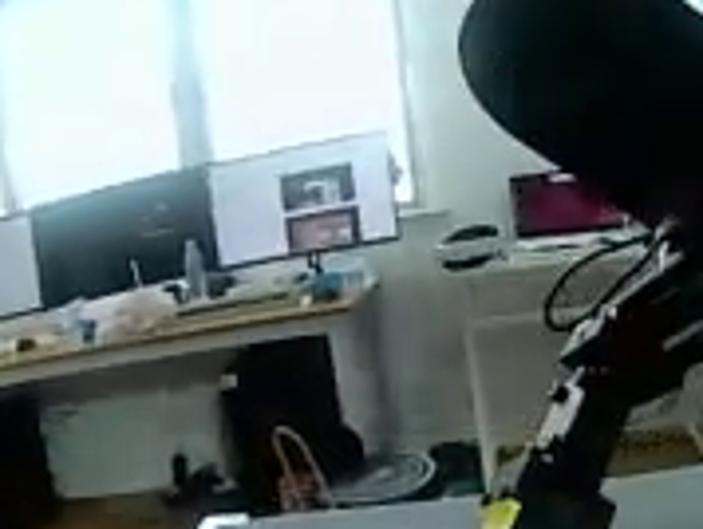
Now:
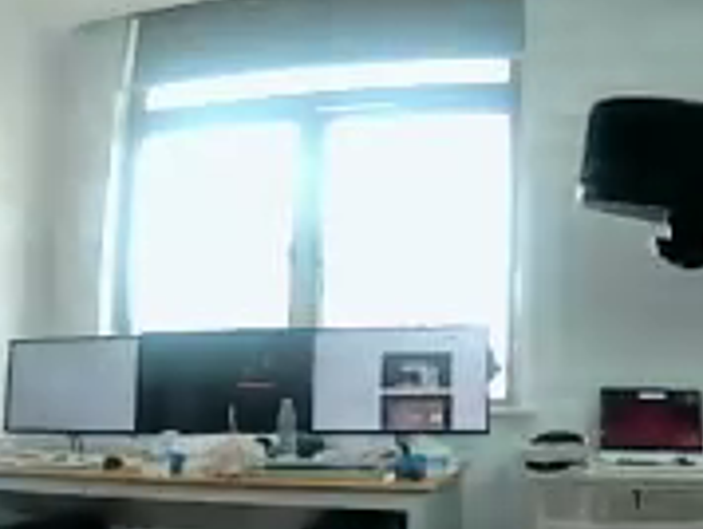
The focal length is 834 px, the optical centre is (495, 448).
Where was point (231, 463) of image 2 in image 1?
[143, 319]
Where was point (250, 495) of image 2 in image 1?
[169, 347]
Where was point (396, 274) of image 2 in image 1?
[284, 93]
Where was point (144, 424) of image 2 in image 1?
[50, 298]
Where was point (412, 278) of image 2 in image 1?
[300, 95]
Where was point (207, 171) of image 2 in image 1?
[71, 29]
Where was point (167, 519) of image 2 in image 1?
[91, 387]
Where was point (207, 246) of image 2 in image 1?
[83, 104]
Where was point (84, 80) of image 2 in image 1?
out of view
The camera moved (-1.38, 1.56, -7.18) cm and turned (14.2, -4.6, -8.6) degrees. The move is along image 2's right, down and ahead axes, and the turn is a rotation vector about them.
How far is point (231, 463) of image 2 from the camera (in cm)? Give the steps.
Same point in image 1: (143, 319)
Lens distortion: too large to triangulate
Depth ≈ 229.7 cm
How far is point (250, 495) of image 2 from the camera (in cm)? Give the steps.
Same point in image 1: (169, 347)
Lens distortion: too large to triangulate
Depth ≈ 214.3 cm
